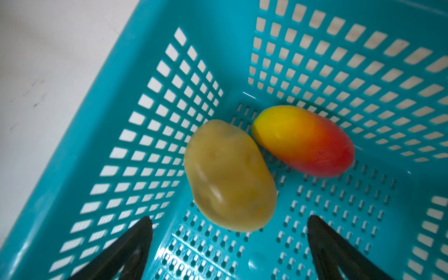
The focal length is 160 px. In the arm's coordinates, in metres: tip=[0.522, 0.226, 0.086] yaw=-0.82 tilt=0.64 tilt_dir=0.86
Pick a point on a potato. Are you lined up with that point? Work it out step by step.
Potato: at (230, 177)
Spot straight below the gripper: (230, 214)
Error right in the picture ~ 0.001 m
Error up in the picture ~ 0.025 m
Picture right, in the arm's axes = (cos(yaw), sin(yaw)) = (cos(-0.82), sin(-0.82)) = (0.682, -0.731)
Picture up, in the arm's axes = (-sin(yaw), cos(yaw)) = (0.731, 0.682)
Move = error right * picture right + error up * picture up = 0.001 * (0.682, -0.731) + 0.025 * (0.731, 0.682) = (0.019, 0.016) m
Target = tip + move = (0.522, 0.226) + (0.019, 0.016) = (0.541, 0.242) m
Length of the move = sqrt(0.019**2 + 0.016**2) = 0.025 m
Lined up (within 0.02 m)? 0.025 >= 0.02, so no
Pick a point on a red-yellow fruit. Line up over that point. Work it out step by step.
Red-yellow fruit: at (302, 140)
Spot straight below the gripper: (230, 214)
Error right in the picture ~ 0.055 m
Error up in the picture ~ 0.050 m
Picture right, in the arm's axes = (cos(yaw), sin(yaw)) = (cos(-0.82), sin(-0.82)) = (0.682, -0.731)
Picture up, in the arm's axes = (-sin(yaw), cos(yaw)) = (0.731, 0.682)
Move = error right * picture right + error up * picture up = 0.055 * (0.682, -0.731) + 0.050 * (0.731, 0.682) = (0.074, -0.006) m
Target = tip + move = (0.522, 0.226) + (0.074, -0.006) = (0.596, 0.220) m
Length of the move = sqrt(0.074**2 + (-0.006)**2) = 0.074 m
Already lined up (within 0.02 m)? 0.074 >= 0.02, so no
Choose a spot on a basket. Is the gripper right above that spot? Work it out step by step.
Basket: at (97, 135)
Spot straight below the gripper: (230, 214)
Error right in the picture ~ -0.061 m
Error up in the picture ~ 0.047 m
Picture right, in the arm's axes = (cos(yaw), sin(yaw)) = (cos(-0.82), sin(-0.82)) = (0.682, -0.731)
Picture up, in the arm's axes = (-sin(yaw), cos(yaw)) = (0.731, 0.682)
Move = error right * picture right + error up * picture up = -0.061 * (0.682, -0.731) + 0.047 * (0.731, 0.682) = (-0.007, 0.077) m
Target = tip + move = (0.522, 0.226) + (-0.007, 0.077) = (0.515, 0.303) m
Length of the move = sqrt((-0.007)**2 + 0.077**2) = 0.077 m
Lined up (within 0.02 m)? 0.077 >= 0.02, so no
